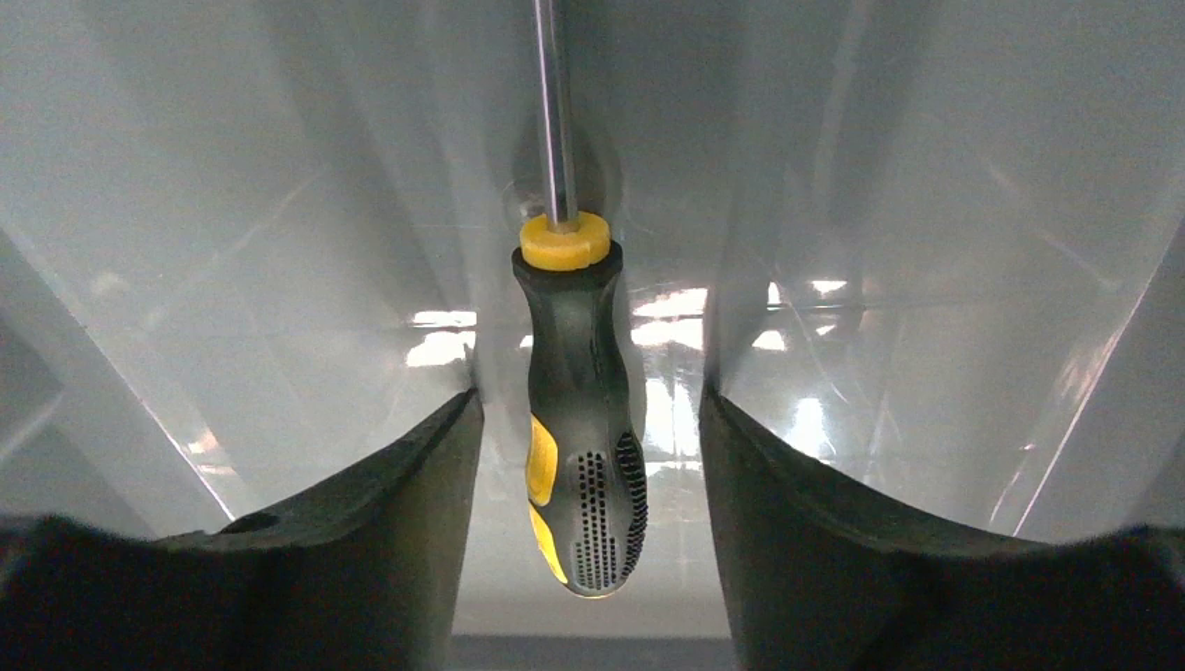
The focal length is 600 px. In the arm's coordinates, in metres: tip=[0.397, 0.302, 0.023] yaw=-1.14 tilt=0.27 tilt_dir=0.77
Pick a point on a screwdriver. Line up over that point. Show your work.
Screwdriver: at (580, 421)
Where the gripper would land: (591, 403)
Offset right in the picture ~ 0.000 m
Offset up in the picture ~ 0.014 m (measured in the arm's xy plane; from this camera angle, the point appears below the landing spot)
Picture right, in the arm's axes = (cos(yaw), sin(yaw)) = (cos(-1.14), sin(-1.14)) = (0.418, -0.909)
Picture up, in the arm's axes = (-sin(yaw), cos(yaw)) = (0.909, 0.418)
Move = offset right * picture right + offset up * picture up = 0.000 * (0.418, -0.909) + 0.014 * (0.909, 0.418) = (0.013, 0.006) m
Target = tip + move = (0.397, 0.302) + (0.013, 0.006) = (0.410, 0.308) m
Distance to move = sqrt(0.013**2 + 0.006**2) = 0.014 m
Lined up before the move (within 0.02 m)? 0.014 < 0.02, so yes
